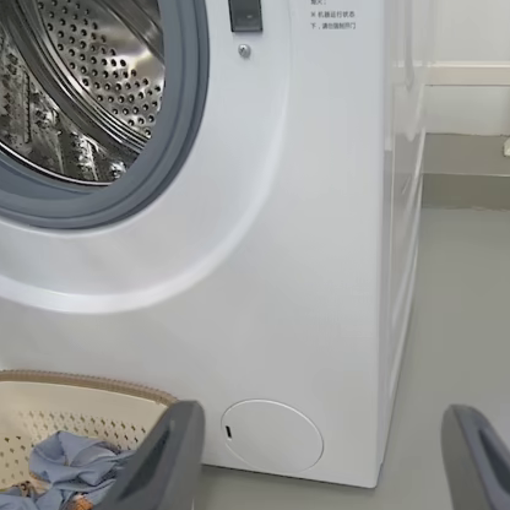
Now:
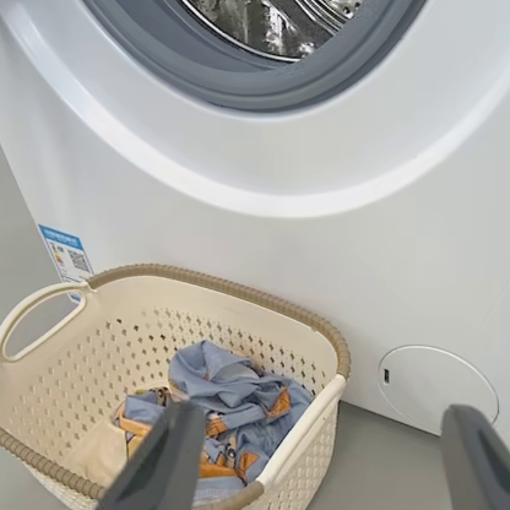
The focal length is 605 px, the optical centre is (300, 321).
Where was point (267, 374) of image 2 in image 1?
[123, 451]
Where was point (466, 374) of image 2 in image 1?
[293, 418]
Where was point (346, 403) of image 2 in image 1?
[201, 462]
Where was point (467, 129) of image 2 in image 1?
[245, 226]
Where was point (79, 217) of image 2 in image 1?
out of view
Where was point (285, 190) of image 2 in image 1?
[113, 289]
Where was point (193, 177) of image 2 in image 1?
[29, 288]
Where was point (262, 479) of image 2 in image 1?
out of view
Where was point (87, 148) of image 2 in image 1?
out of view
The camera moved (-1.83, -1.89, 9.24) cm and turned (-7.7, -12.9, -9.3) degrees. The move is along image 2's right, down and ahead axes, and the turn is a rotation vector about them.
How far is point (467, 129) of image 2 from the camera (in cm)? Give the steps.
Same point in image 1: (245, 226)
Lens distortion: small
With the camera's turn undone = (245, 226) rotated by (7.7, 12.9, 9.3) degrees = (406, 143)
Parallax in x = 406 - 467 = -61 px
Pixels from centre = 406 - 300 = 106 px
Depth = (focal length * move right - pixels from centre * move ahead) / parallax = (605 * (-1.83) - 106 * 9.24) / (-61) = (-1107.15 - 979.44) / (-61) = -2086.59 / (-61) = 34.2 cm
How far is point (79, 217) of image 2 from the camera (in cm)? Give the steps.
Same point in image 1: out of view, so can't triangulate
Depth by eye ~ 59.2 cm
